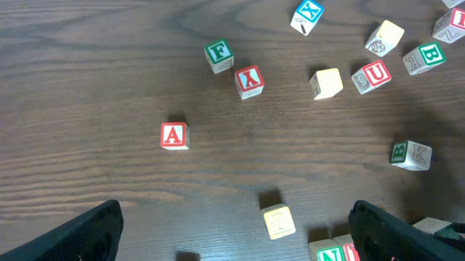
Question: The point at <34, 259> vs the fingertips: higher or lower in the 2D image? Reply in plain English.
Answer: In the 2D image, the point at <34, 259> appears lower than the fingertips.

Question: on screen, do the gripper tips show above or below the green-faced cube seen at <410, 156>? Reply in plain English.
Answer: The gripper tips appear below the green-faced cube seen at <410, 156> in the frame.

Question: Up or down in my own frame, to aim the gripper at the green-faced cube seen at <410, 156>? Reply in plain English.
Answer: In the gripper frame, pointing straight at the green-faced cube seen at <410, 156> requires the gripper to move down.

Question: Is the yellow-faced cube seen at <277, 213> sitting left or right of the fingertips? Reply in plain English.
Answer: Right, that's it.

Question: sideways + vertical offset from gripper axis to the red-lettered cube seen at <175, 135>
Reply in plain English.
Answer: Shift 70 millimetres to the left and 58 millimetres down.

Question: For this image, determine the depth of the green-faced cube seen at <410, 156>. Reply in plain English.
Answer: About 285 millimetres from the camera.

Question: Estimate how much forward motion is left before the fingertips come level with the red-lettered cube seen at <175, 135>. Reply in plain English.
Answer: 183 millimetres more.

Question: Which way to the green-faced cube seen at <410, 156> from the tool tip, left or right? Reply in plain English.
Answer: I'm going with right.

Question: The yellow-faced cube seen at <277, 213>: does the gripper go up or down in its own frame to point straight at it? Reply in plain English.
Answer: In gripper coordinates, pointing straight at the yellow-faced cube seen at <277, 213> requires the gripper to move down.

